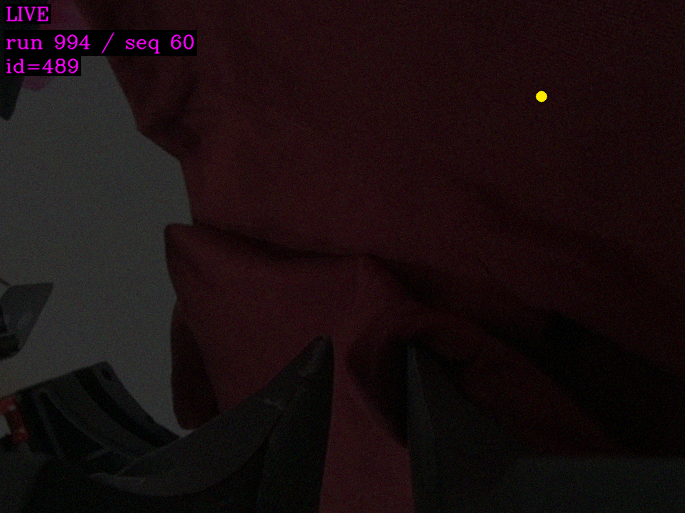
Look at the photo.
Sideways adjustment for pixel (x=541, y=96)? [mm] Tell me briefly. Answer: Probably 36 mm right.
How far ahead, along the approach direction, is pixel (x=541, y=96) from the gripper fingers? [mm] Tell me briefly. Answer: Around 30 mm forward.
